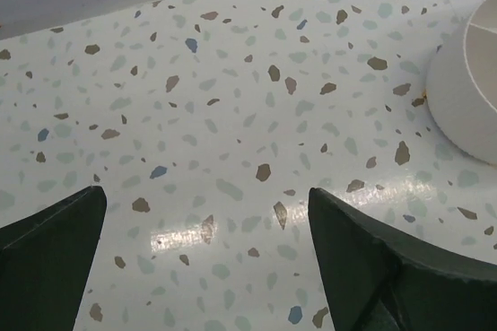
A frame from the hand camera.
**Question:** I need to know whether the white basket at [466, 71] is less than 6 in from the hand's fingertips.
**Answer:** no

